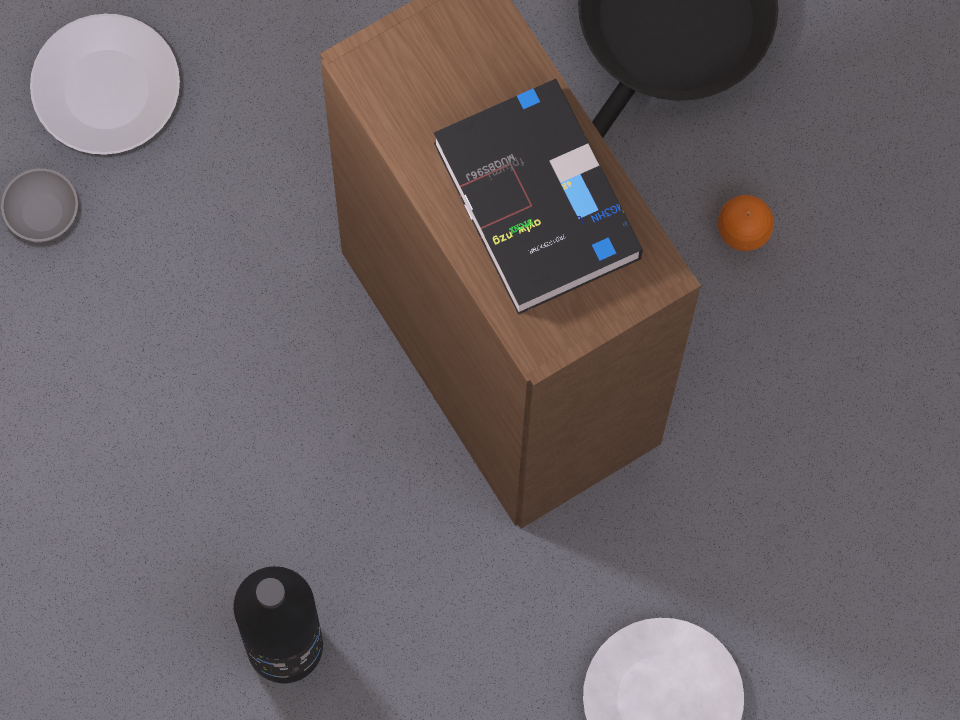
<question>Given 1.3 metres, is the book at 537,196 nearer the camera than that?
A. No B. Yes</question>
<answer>A</answer>
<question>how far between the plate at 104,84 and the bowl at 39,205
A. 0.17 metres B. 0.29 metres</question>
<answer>A</answer>
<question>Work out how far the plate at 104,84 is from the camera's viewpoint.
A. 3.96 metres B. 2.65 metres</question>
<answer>A</answer>
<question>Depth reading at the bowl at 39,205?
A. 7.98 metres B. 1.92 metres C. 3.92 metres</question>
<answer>C</answer>
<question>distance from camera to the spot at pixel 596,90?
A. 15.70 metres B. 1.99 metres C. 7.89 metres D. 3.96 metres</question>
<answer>D</answer>
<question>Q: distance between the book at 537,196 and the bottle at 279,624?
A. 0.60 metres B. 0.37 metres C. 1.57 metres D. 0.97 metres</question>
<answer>A</answer>
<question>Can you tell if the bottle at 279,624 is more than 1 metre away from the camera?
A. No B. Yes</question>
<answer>B</answer>
